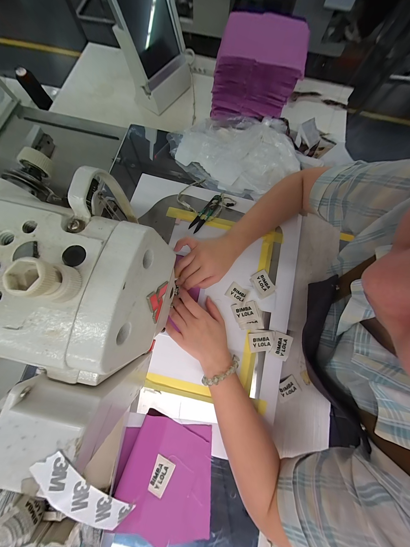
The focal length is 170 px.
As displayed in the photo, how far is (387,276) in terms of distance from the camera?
77 mm

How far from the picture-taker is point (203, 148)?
393 mm

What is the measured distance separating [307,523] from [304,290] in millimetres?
326

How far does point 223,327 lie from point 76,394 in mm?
243

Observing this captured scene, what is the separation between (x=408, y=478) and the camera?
0.481 feet

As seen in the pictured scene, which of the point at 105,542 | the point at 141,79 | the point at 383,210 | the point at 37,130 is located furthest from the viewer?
the point at 141,79

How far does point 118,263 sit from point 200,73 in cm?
71.5

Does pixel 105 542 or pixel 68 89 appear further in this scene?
pixel 68 89

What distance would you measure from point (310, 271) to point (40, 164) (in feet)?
1.497

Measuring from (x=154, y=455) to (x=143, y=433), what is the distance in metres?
0.039

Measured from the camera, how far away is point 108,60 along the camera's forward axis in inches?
19.76

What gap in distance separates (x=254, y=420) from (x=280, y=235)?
351 mm

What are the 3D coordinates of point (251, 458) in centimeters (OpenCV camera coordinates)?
(6.6, 26.1, 24.3)

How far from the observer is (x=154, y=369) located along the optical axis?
31.8cm

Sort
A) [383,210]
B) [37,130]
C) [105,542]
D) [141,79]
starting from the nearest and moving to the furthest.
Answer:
[383,210] < [105,542] < [37,130] < [141,79]

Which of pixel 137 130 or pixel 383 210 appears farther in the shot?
pixel 137 130

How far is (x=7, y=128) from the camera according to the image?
438 mm

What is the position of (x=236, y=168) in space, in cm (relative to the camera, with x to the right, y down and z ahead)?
(7.2, -24.4, 39.9)

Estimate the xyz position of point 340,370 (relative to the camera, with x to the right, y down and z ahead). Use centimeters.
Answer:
(18.8, 13.5, 24.0)

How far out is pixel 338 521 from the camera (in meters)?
0.174

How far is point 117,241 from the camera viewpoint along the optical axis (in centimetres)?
10.3

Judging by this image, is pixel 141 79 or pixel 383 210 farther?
pixel 141 79

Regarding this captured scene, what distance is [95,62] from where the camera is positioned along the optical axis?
0.486 m
